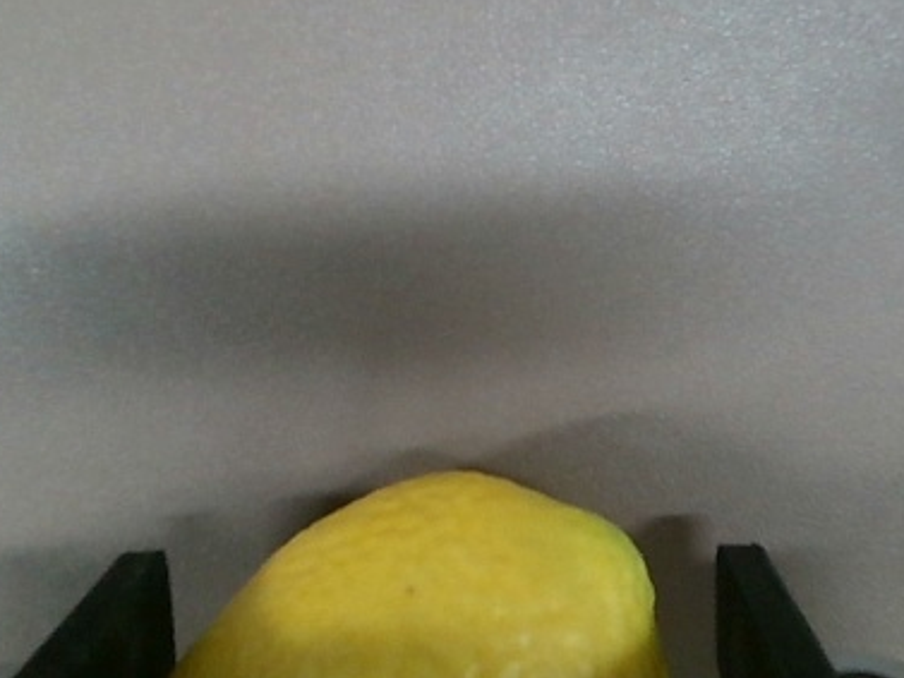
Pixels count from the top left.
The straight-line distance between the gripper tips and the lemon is 45mm.
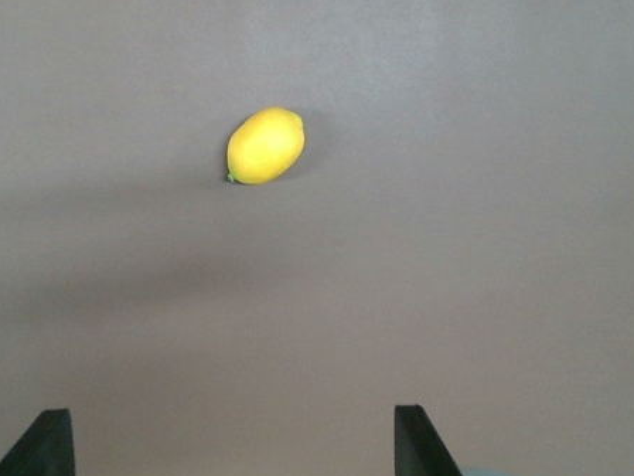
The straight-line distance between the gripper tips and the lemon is 384mm.
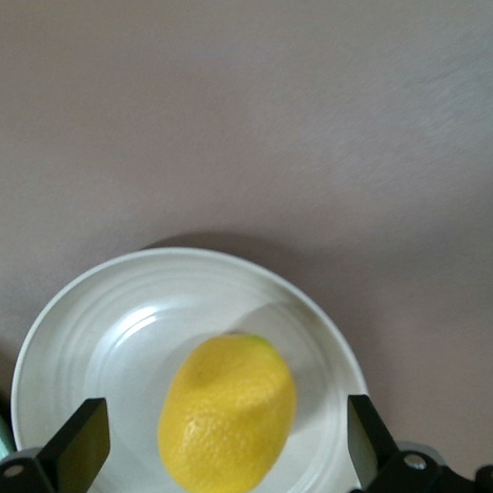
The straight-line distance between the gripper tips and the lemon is 20mm.
